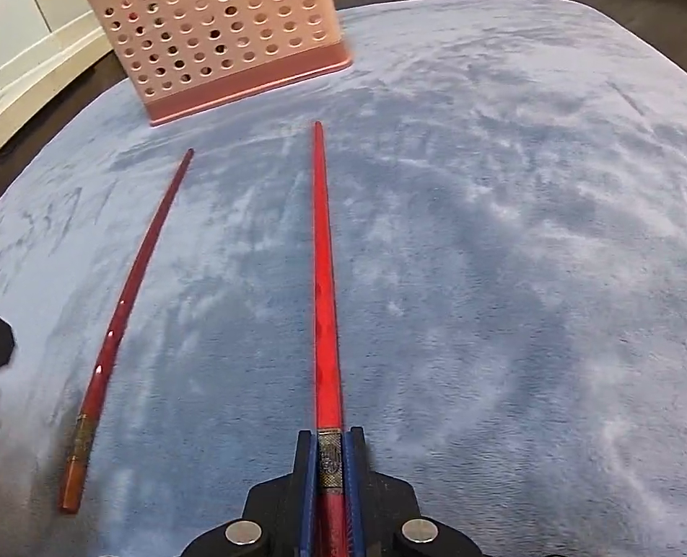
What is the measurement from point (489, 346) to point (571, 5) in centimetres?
50.2

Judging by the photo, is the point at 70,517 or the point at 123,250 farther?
the point at 123,250

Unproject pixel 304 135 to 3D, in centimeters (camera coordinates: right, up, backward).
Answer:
(-2.3, 8.7, -26.1)

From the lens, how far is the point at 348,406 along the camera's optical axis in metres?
0.134

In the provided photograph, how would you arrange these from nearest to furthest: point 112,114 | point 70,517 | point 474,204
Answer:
point 70,517 → point 474,204 → point 112,114

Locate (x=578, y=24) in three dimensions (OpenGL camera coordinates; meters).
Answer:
(0.230, 0.260, -0.347)

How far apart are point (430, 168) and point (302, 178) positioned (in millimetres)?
65

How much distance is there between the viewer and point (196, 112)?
348 millimetres

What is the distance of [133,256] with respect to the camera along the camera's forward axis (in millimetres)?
221

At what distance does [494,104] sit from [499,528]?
0.228 meters

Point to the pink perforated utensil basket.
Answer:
(222,23)

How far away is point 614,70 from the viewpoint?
26.3cm

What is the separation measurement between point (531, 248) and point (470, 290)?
0.104 feet

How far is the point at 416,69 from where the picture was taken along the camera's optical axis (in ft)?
0.982

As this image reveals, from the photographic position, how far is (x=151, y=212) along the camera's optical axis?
247 millimetres

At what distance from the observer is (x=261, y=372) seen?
0.495ft

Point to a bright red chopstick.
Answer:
(323,282)

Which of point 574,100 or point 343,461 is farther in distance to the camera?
point 574,100

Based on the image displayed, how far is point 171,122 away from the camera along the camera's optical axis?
1.147ft
